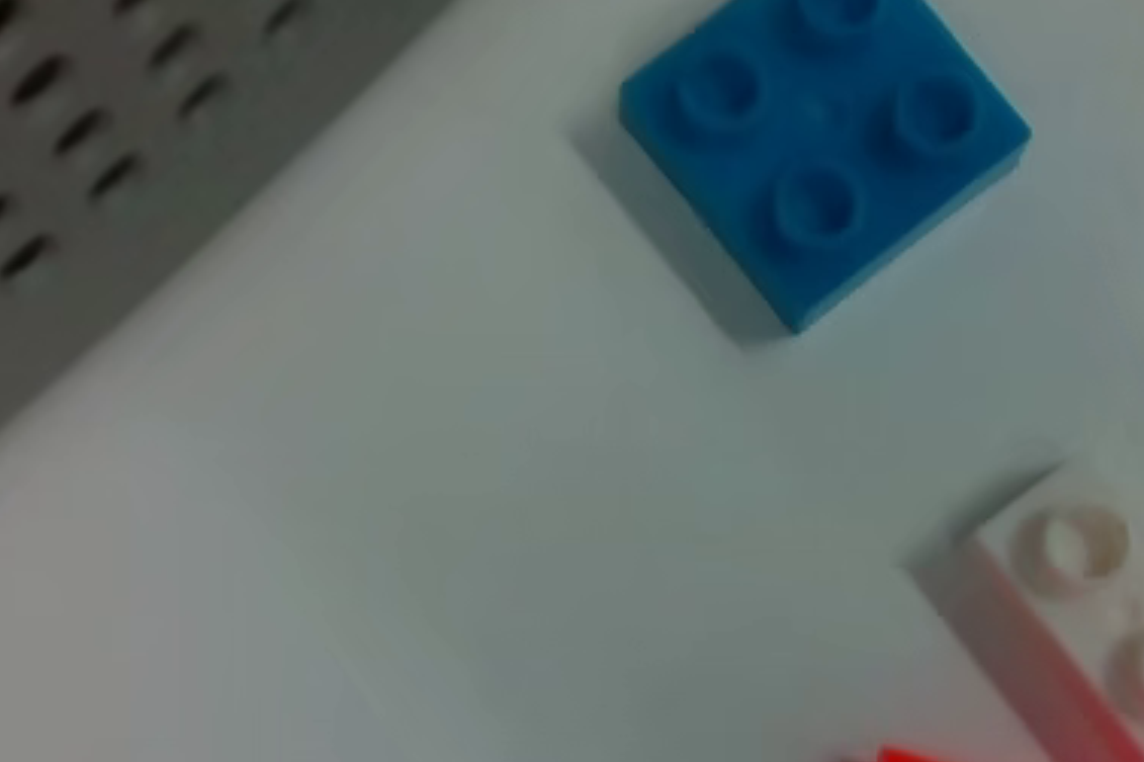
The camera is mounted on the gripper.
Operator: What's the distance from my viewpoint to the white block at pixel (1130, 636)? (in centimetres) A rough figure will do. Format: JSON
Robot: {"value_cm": 19}
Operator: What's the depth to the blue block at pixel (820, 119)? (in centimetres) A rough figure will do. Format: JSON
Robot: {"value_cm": 19}
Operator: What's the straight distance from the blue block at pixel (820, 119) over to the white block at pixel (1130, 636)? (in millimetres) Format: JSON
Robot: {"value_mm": 62}
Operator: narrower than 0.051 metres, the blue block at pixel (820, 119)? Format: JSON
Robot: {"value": true}
